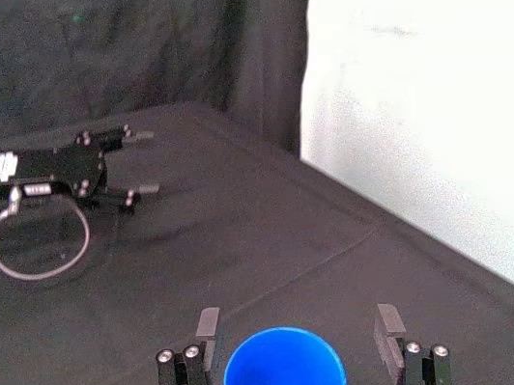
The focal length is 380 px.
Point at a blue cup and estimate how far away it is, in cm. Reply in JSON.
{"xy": [282, 362], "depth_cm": 24.2}
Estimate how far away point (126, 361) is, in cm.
31.2
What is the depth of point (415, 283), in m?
0.38
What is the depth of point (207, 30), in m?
0.79
